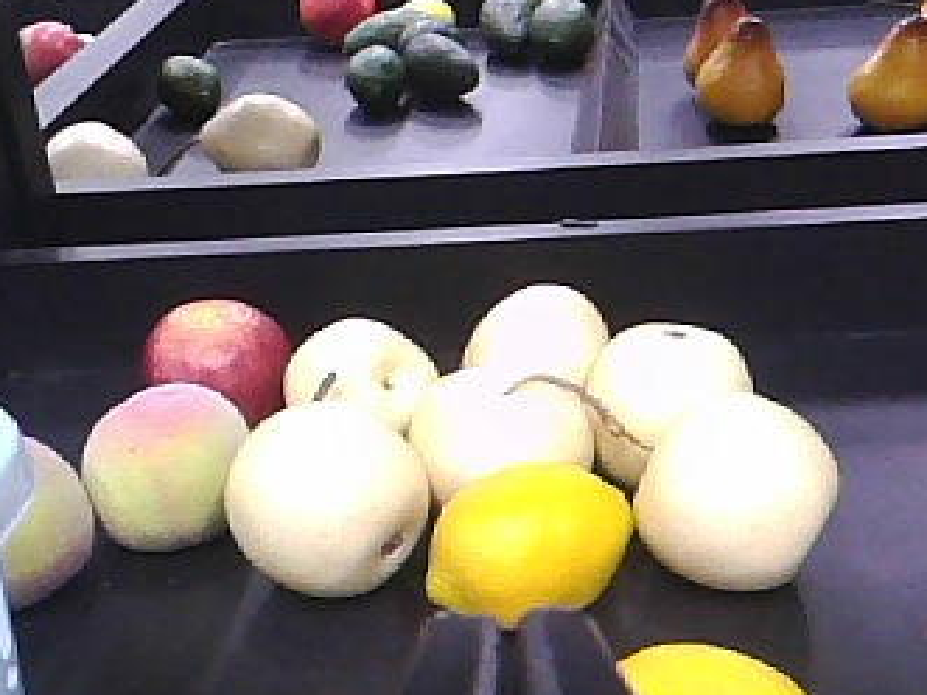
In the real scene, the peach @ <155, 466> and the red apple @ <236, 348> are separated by 10.2 cm, point to point.
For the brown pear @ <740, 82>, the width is 6.8 cm.
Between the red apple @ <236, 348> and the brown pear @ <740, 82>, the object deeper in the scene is the brown pear.
